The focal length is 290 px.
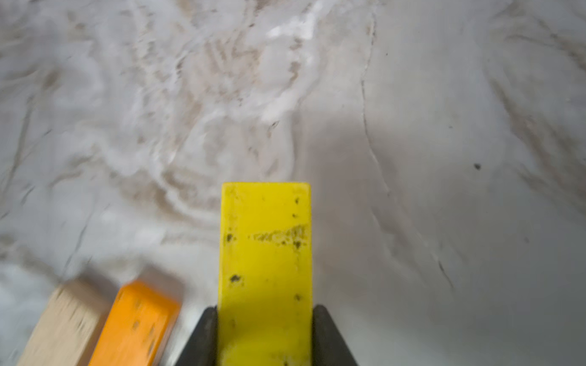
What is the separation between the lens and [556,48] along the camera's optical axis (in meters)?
0.145

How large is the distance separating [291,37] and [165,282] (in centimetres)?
13.9

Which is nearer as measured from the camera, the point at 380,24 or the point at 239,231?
the point at 239,231

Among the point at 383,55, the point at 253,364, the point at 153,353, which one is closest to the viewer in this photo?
the point at 253,364

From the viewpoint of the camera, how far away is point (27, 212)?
0.154 metres

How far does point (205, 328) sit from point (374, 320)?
3.35 inches

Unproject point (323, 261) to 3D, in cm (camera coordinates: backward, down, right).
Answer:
(-14.2, 3.4, 1.4)

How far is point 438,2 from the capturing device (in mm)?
151

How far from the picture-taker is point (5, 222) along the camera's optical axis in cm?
15.4

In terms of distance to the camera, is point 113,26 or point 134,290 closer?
point 134,290

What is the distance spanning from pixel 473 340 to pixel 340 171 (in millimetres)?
87

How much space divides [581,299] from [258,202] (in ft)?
0.472

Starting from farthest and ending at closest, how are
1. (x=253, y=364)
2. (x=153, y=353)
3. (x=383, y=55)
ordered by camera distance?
(x=383, y=55) → (x=153, y=353) → (x=253, y=364)

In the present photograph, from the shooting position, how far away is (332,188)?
0.475 ft

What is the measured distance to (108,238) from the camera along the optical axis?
150 millimetres

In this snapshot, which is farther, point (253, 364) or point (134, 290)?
point (134, 290)

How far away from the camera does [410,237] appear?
14.1 centimetres

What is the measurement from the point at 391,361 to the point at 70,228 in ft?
0.576

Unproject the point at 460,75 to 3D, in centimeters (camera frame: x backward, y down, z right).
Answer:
(-14.7, -5.0, 8.2)

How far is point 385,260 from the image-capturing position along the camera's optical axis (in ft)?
0.462

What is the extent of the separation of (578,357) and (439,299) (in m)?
0.054

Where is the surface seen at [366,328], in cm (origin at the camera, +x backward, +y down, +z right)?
(-13.9, 6.1, 3.2)

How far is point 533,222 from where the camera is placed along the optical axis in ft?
0.456
